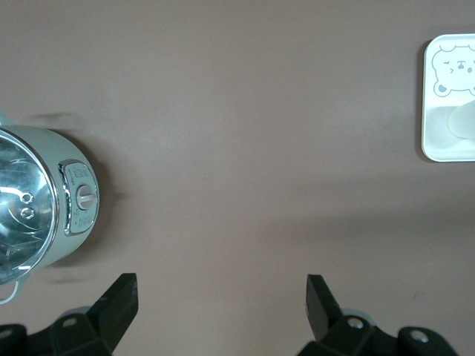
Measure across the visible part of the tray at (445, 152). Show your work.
True size: about 22.4 cm
Opposite edges: (447, 34), (447, 162)
Size in pixels = 162 - 34 = 128 px
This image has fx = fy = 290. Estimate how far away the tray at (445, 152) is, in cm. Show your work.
Distance from the camera = focal length * true size / size in pixels = 290 * 22.4 / 128 = 50.8 cm
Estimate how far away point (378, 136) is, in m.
0.524
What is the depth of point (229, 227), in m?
0.543
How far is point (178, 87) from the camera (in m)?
0.524
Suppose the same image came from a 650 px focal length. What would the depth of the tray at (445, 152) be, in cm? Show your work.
Distance from the camera = focal length * true size / size in pixels = 650 * 22.4 / 128 = 113.7 cm
